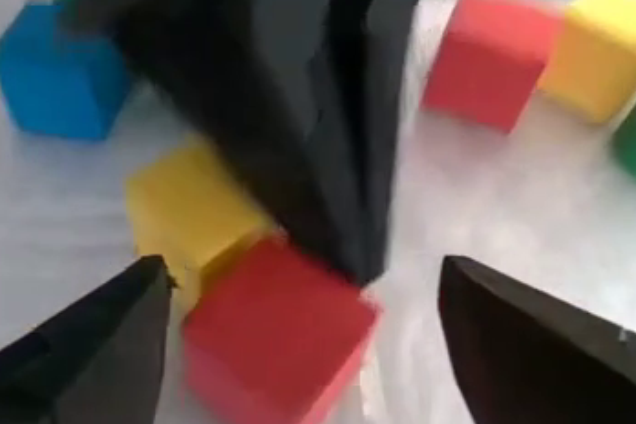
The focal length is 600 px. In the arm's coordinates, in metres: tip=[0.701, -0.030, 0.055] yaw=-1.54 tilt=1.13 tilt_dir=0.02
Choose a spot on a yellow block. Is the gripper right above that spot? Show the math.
Yellow block: at (196, 218)
Spot straight below the gripper: (296, 310)
Gap right in the image ~ -0.019 m
Gap up in the image ~ 0.018 m
Image right, in the arm's axes = (cos(yaw), sin(yaw)) = (cos(-1.54), sin(-1.54)) = (0.031, -1.000)
Image up, in the arm's axes = (-sin(yaw), cos(yaw)) = (1.000, 0.031)
Move = gap right * image right + gap up * image up = -0.019 * (0.031, -1.000) + 0.018 * (1.000, 0.031) = (0.017, 0.020) m
New position = tip + move = (0.701, -0.030) + (0.017, 0.020) = (0.718, -0.010) m
Length of the move = sqrt(0.017**2 + 0.020**2) = 0.026 m
Lined up (within 0.02 m)? 0.026 >= 0.02, so no
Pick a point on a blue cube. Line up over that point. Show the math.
Blue cube: at (63, 75)
Spot straight below the gripper: (296, 310)
Gap right in the image ~ -0.059 m
Gap up in the image ~ 0.072 m
Image right, in the arm's axes = (cos(yaw), sin(yaw)) = (cos(-1.54), sin(-1.54)) = (0.031, -1.000)
Image up, in the arm's axes = (-sin(yaw), cos(yaw)) = (1.000, 0.031)
Move = gap right * image right + gap up * image up = -0.059 * (0.031, -1.000) + 0.072 * (1.000, 0.031) = (0.070, 0.061) m
New position = tip + move = (0.701, -0.030) + (0.070, 0.061) = (0.771, 0.031) m
Length of the move = sqrt(0.070**2 + 0.061**2) = 0.093 m
Lined up to begin with (within 0.02 m)? 0.093 >= 0.02, so no
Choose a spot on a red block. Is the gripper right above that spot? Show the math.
Red block: at (492, 53)
Spot straight below the gripper: (296, 310)
Gap right in the image ~ 0.064 m
Gap up in the image ~ 0.088 m
Image right, in the arm's axes = (cos(yaw), sin(yaw)) = (cos(-1.54), sin(-1.54)) = (0.031, -1.000)
Image up, in the arm's axes = (-sin(yaw), cos(yaw)) = (1.000, 0.031)
Move = gap right * image right + gap up * image up = 0.064 * (0.031, -1.000) + 0.088 * (1.000, 0.031) = (0.090, -0.061) m
New position = tip + move = (0.701, -0.030) + (0.090, -0.061) = (0.791, -0.091) m
Length of the move = sqrt(0.090**2 + (-0.061)**2) = 0.109 m
Lined up (within 0.02 m)? 0.109 >= 0.02, so no
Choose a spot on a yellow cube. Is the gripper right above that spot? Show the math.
Yellow cube: at (627, 22)
Spot straight below the gripper: (296, 310)
Gap right in the image ~ 0.106 m
Gap up in the image ~ 0.098 m
Image right, in the arm's axes = (cos(yaw), sin(yaw)) = (cos(-1.54), sin(-1.54)) = (0.031, -1.000)
Image up, in the arm's axes = (-sin(yaw), cos(yaw)) = (1.000, 0.031)
Move = gap right * image right + gap up * image up = 0.106 * (0.031, -1.000) + 0.098 * (1.000, 0.031) = (0.101, -0.103) m
New position = tip + move = (0.701, -0.030) + (0.101, -0.103) = (0.802, -0.133) m
Length of the move = sqrt(0.101**2 + (-0.103)**2) = 0.144 m
Lined up (within 0.02 m)? 0.144 >= 0.02, so no
